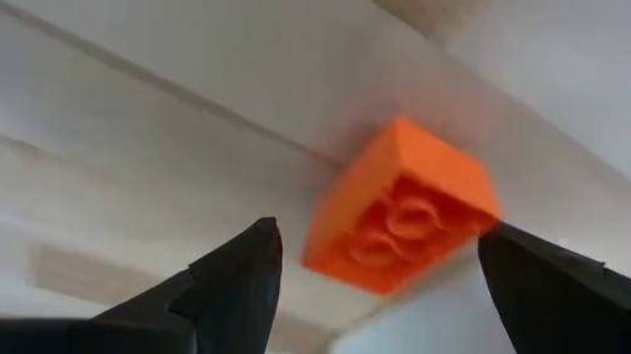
(1) Give me the direct distance from the spot at (x=213, y=84) to the spot at (x=208, y=142). (Unit: meters)
Solution: ~0.020 meters
(2) The spot at (x=389, y=143) and the spot at (x=198, y=221): distance? (Unit: meters)
Solution: About 0.078 meters apart.
(3) What's the range from the camera to the spot at (x=295, y=48)? (Unit: meters)
Solution: Roughly 0.096 meters from the viewpoint.
(4) Not the pixel distance, the real one: how far is the spot at (x=237, y=106) from the spot at (x=295, y=48)? (Unit: meters)
Solution: About 0.024 meters, straight-line.
(5) Which one is more distant from the lens: the spot at (x=198, y=221) or the spot at (x=208, y=142)?
Solution: The spot at (x=198, y=221), I'd say.
